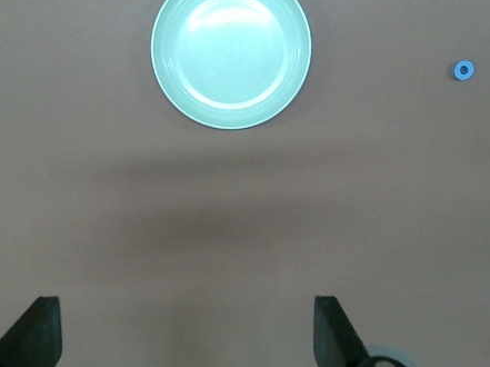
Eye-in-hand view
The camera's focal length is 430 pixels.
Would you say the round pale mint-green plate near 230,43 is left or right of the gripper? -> That's right.
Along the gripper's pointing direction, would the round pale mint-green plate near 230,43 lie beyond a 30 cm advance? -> yes
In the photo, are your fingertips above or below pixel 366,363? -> The fingertips appear above pixel 366,363 in the photo.
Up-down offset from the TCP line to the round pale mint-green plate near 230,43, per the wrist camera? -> Moving 15.4 cm up aligns it.
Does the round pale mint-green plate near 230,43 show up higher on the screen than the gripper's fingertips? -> Yes.
